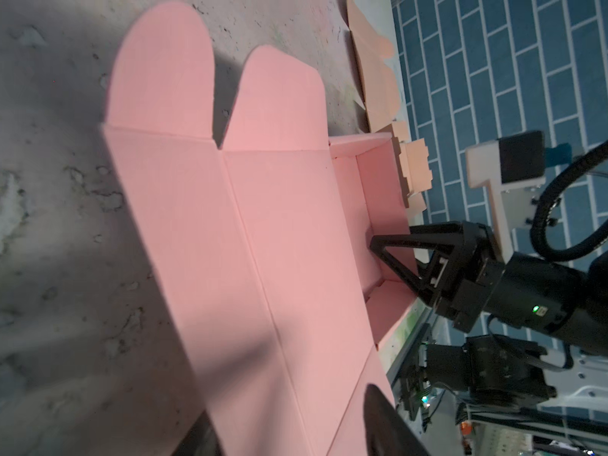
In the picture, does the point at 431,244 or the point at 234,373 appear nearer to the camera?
the point at 234,373

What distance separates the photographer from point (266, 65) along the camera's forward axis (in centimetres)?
11.6

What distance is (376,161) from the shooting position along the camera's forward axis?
0.291 metres

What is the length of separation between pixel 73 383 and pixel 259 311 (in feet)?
0.226

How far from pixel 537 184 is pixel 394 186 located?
0.376 ft

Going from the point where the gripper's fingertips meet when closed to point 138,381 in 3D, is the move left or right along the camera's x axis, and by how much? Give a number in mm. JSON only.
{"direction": "left", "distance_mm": 65}

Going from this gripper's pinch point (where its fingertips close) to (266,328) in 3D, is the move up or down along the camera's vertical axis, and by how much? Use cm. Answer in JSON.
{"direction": "up", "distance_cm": 2.1}

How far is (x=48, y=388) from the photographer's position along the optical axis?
0.258 feet

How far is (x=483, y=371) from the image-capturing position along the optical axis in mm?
351

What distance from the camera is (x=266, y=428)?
0.288 ft

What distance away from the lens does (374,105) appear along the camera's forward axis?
1.432ft

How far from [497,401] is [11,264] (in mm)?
484

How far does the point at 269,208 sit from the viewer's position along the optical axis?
11.5 centimetres

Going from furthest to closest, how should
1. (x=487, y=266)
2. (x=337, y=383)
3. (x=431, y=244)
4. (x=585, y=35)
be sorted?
(x=585, y=35) > (x=431, y=244) > (x=487, y=266) > (x=337, y=383)

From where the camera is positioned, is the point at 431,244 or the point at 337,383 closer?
the point at 337,383

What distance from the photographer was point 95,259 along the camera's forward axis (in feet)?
0.318

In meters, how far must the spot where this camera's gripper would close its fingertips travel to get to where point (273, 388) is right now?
0.010

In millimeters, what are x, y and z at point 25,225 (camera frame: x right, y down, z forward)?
(-94, -1, 83)

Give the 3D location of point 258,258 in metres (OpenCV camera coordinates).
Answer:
(-0.019, 0.012, 0.103)

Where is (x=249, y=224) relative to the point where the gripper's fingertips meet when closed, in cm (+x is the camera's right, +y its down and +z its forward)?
(-1.8, -5.9, 1.2)

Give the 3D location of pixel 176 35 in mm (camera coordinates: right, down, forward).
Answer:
(-38, -53, 79)

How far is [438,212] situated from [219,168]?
722mm

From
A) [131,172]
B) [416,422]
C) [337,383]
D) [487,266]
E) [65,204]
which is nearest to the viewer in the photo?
[131,172]

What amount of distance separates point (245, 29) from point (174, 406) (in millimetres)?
228

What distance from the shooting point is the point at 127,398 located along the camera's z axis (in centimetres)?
9.5

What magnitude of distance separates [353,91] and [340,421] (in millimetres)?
359

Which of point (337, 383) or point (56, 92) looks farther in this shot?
point (337, 383)
